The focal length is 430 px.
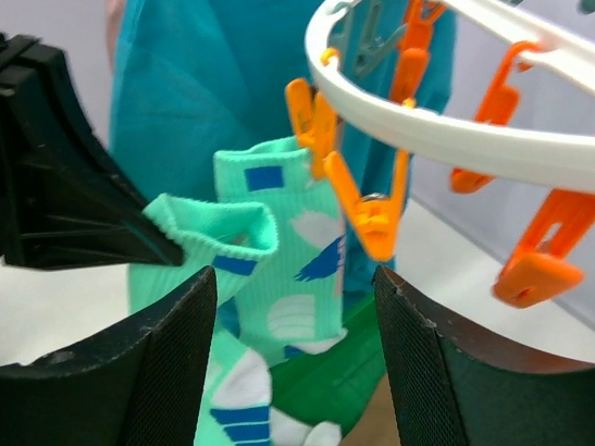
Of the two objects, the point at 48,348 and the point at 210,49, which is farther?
the point at 48,348

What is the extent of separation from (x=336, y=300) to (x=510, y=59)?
0.224m

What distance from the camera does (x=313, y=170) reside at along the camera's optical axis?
25.6 cm

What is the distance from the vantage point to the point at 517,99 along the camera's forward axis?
18.3 centimetres

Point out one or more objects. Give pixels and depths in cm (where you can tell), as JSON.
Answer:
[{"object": "hanger", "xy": [497, 155]}, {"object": "free orange peg", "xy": [372, 214], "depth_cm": 18.8}]

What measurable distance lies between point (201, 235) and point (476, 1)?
0.606 ft

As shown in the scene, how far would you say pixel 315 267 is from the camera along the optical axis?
316 millimetres

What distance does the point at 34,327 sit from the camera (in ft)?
1.743

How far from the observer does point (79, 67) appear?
0.629 m

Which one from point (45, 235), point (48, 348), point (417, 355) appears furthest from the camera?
point (48, 348)

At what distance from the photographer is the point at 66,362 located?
7.2cm

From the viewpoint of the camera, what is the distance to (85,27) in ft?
1.979

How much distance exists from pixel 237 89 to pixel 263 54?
0.041 meters

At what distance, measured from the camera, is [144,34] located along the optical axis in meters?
0.275

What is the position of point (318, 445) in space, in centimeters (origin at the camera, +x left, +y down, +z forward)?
(-2.1, 22.6, 43.0)

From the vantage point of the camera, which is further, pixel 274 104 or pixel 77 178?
pixel 274 104

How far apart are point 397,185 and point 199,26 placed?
19.5 cm

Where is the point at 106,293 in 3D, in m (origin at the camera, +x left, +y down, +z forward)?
(0.262, 0.096, 0.581)
